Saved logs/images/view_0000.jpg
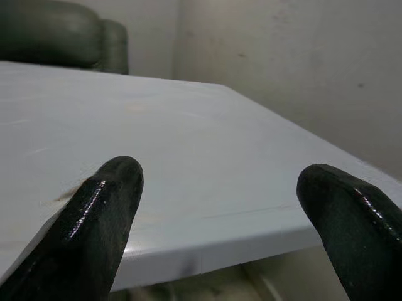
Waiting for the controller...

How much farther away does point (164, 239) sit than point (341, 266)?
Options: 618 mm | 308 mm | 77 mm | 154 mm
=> 154 mm
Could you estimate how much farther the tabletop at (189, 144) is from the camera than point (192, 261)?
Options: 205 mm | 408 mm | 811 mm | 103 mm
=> 205 mm
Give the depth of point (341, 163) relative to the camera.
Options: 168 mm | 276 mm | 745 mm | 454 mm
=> 454 mm
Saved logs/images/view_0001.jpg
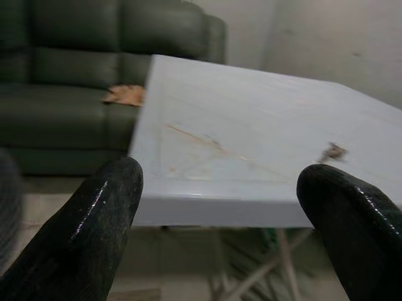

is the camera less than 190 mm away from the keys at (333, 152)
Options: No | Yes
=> No
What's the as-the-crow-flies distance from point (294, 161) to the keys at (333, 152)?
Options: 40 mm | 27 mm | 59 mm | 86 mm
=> 86 mm
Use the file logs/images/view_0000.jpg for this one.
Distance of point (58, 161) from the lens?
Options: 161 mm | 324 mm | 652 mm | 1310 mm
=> 324 mm
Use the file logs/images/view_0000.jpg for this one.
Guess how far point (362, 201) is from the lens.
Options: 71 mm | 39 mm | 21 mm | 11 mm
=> 71 mm
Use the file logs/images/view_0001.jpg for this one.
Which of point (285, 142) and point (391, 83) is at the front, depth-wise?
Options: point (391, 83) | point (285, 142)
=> point (285, 142)
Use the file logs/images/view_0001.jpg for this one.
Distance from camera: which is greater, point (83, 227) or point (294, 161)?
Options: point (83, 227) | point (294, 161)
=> point (294, 161)
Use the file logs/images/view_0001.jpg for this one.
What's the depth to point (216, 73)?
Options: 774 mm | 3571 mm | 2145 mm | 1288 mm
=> 774 mm
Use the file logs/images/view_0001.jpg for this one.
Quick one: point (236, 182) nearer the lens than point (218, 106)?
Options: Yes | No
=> Yes
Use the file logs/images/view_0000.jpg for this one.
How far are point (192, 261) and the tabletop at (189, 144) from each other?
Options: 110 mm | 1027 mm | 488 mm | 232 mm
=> 232 mm
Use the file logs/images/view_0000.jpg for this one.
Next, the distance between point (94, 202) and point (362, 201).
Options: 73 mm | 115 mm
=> 73 mm
